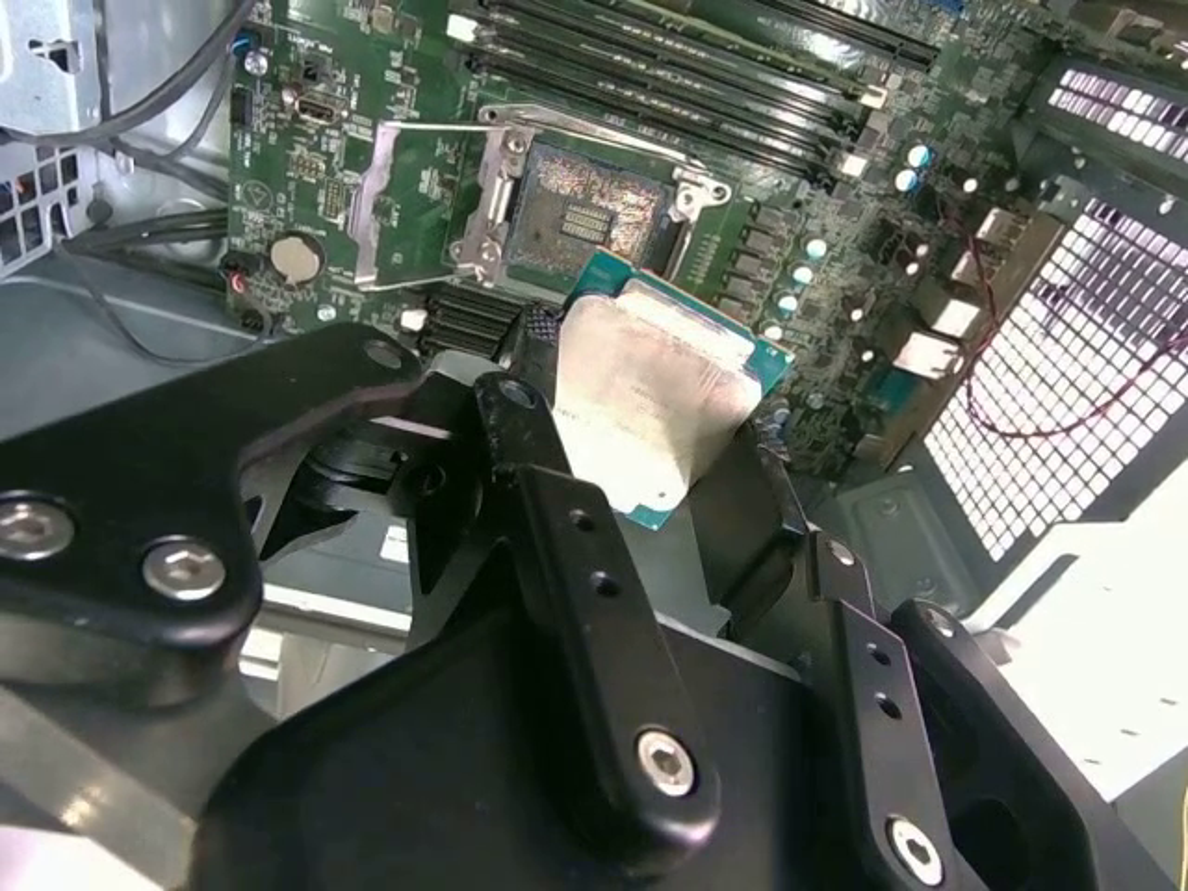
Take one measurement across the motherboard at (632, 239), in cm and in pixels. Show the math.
True span ≈ 31.6 cm
Edge pixels: (232, 239), (1010, 239)
Span in the image = 1010 − 232 = 778 px
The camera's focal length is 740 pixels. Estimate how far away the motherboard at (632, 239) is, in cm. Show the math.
Depth = focal length × true span / span in the image = 740 × 31.6 / 778 = 30.1 cm
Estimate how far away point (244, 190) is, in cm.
29.8
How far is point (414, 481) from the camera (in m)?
0.109
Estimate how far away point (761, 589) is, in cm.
11.7
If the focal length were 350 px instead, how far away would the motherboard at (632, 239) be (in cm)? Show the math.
Depth = focal length × true span / span in the image = 350 × 31.6 / 778 = 14.2 cm
